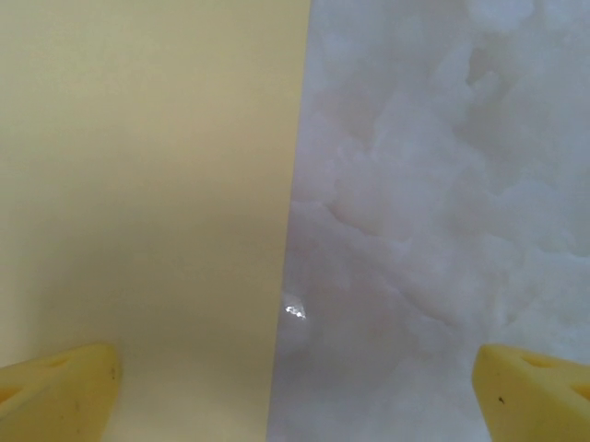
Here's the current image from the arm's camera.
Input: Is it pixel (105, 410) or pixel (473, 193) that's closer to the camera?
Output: Pixel (105, 410).
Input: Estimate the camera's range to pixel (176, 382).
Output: Roughly 9.8 centimeters.
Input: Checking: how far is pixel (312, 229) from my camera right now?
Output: Roughly 10.6 centimeters.
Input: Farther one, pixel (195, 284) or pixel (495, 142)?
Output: Pixel (495, 142).
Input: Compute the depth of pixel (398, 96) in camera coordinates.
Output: Roughly 11.2 centimeters.
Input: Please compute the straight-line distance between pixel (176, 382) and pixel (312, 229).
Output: Roughly 5.6 centimeters.
